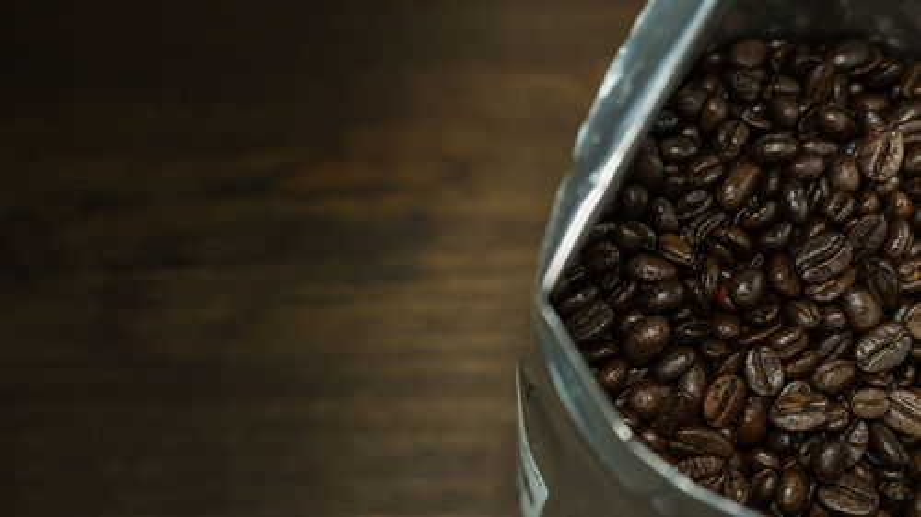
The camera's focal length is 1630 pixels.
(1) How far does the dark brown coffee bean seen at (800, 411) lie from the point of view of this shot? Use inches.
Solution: roughly 12.8 in
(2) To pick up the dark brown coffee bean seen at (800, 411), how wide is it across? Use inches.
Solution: roughly 0.3 in
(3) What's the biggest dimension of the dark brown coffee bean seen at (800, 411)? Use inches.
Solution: roughly 0.5 in
